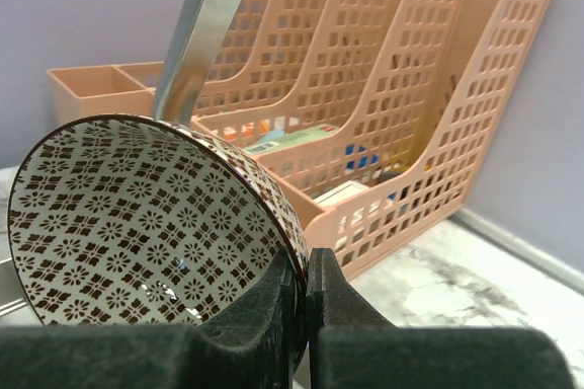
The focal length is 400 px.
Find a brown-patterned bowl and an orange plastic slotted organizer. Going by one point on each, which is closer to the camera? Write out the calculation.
Brown-patterned bowl: at (145, 221), depth ≈ 16.4 cm
Orange plastic slotted organizer: at (408, 61), depth ≈ 39.0 cm
Comparison: 16.4 < 39.0
Closer to the camera: brown-patterned bowl
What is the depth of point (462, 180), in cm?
42.2
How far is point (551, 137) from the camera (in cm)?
38.7
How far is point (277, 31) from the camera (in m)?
0.461
